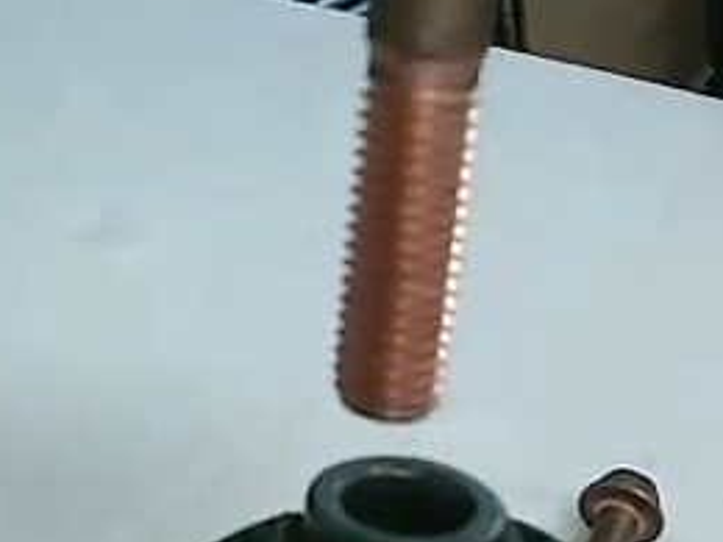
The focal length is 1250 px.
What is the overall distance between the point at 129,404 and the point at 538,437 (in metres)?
0.114

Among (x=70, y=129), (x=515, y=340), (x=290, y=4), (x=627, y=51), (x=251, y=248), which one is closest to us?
(x=515, y=340)

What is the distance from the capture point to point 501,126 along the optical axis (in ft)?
1.579

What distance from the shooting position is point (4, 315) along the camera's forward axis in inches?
15.51

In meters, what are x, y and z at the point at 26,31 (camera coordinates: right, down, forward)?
(-0.153, -0.109, 0.596)

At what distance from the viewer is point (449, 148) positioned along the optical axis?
0.098 m

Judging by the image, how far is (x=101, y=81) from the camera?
542mm

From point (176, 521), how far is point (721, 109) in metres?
0.279

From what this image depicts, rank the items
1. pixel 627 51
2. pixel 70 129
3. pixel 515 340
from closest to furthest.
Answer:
pixel 515 340, pixel 70 129, pixel 627 51

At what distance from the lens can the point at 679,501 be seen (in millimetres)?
301

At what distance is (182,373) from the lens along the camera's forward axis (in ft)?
1.185

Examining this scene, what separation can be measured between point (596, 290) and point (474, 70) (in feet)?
0.961

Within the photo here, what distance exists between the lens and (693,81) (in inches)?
53.67

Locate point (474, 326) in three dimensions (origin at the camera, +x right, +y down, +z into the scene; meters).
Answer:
(0.034, 0.017, 0.371)

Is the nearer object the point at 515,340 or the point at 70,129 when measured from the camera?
the point at 515,340

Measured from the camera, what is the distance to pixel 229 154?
1.563ft

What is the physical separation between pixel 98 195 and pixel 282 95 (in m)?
0.098

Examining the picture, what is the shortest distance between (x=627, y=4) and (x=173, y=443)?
98.8 cm

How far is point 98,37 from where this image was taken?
0.587m

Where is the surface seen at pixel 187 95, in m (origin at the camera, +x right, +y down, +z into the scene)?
(-0.071, -0.071, 0.525)

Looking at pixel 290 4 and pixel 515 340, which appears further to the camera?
pixel 290 4

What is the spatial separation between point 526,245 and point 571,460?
106mm
